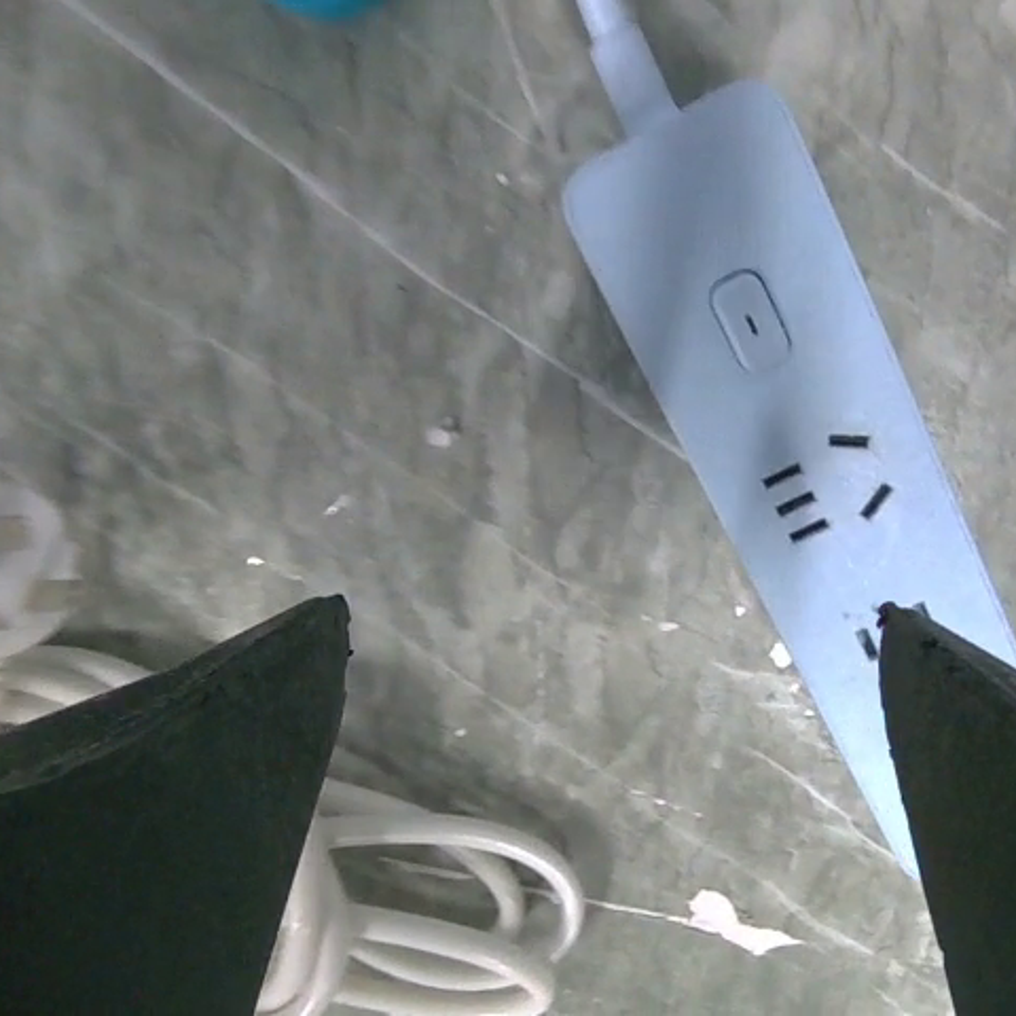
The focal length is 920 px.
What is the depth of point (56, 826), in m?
0.076
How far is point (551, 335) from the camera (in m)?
0.196
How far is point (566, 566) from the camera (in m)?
0.213
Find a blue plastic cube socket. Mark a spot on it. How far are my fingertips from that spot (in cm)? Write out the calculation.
Where the fingertips would meet: pixel (609, 621), depth ≈ 14.9 cm
Blue plastic cube socket: pixel (703, 221), depth ≈ 16.3 cm
Forward = object depth - fingertip depth = 16.3 - 14.9 = 1.4 cm
Right of the fingertips ≈ 1.6 cm
Down from the fingertips ≈ -7.0 cm
Distance = √(forward² + right² + down²) = √(1.4² + 1.6² + (-7.0)²) = 7.3 cm
